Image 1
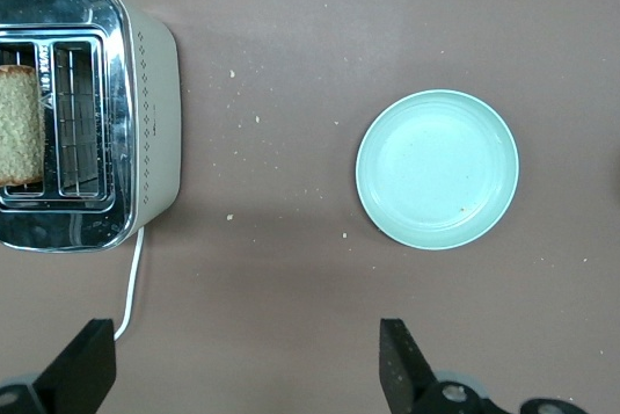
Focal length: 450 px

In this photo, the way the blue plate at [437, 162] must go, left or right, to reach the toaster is left.
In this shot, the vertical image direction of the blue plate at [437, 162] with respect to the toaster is down.
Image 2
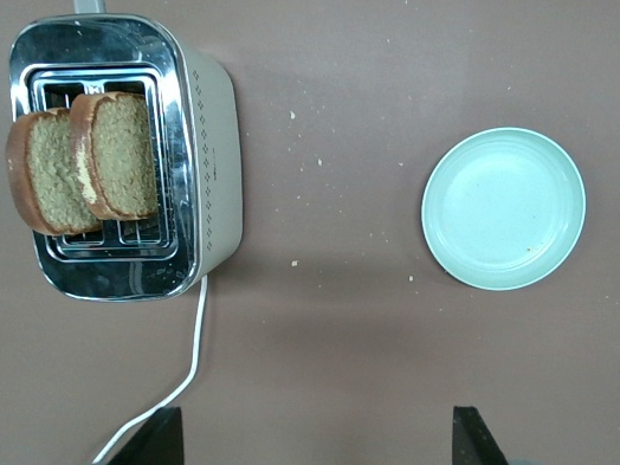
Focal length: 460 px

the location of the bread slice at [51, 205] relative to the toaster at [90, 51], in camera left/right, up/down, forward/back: 28 mm left, 127 mm down and 5 mm back
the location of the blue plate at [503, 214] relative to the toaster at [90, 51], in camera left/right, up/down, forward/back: 405 mm right, 122 mm down and 195 mm forward
